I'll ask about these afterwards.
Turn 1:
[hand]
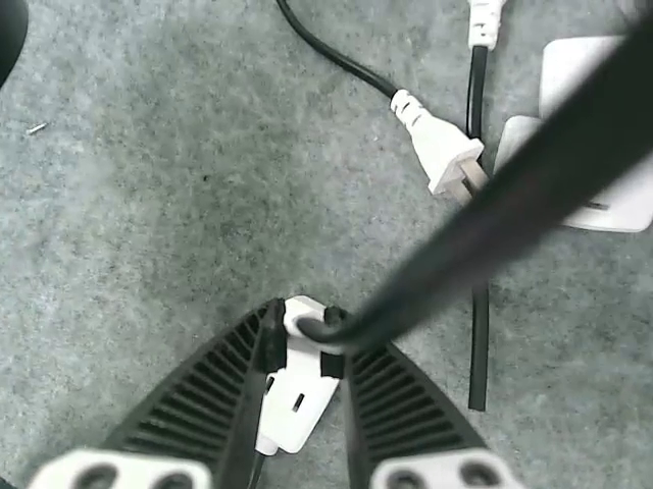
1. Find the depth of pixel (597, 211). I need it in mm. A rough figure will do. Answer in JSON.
{"answer_mm": 151}
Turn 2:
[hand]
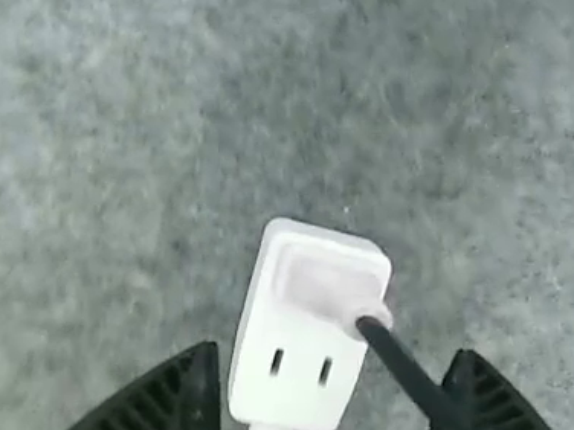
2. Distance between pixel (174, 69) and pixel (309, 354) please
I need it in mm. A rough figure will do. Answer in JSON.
{"answer_mm": 78}
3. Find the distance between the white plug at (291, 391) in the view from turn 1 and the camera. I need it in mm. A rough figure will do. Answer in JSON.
{"answer_mm": 171}
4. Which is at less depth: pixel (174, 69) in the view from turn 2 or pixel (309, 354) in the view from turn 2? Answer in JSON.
{"answer": "pixel (309, 354) in the view from turn 2"}
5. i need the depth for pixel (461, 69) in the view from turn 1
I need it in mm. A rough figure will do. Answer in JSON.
{"answer_mm": 172}
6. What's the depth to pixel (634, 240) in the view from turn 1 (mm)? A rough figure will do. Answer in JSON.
{"answer_mm": 158}
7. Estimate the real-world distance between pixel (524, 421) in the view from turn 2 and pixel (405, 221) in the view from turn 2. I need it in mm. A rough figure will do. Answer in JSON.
{"answer_mm": 78}
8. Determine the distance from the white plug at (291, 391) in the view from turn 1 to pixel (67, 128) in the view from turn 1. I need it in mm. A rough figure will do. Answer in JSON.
{"answer_mm": 152}
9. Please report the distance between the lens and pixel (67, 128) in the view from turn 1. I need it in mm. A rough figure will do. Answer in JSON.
{"answer_mm": 209}
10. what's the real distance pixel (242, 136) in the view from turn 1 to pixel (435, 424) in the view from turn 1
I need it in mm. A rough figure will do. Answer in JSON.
{"answer_mm": 140}
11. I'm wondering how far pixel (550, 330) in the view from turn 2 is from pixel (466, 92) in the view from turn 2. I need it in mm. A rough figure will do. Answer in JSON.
{"answer_mm": 67}
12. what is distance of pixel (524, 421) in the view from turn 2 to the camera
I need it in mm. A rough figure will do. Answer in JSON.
{"answer_mm": 106}
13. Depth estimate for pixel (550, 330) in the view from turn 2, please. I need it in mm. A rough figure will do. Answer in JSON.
{"answer_mm": 186}
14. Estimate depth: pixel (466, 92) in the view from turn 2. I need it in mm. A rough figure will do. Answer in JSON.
{"answer_mm": 174}
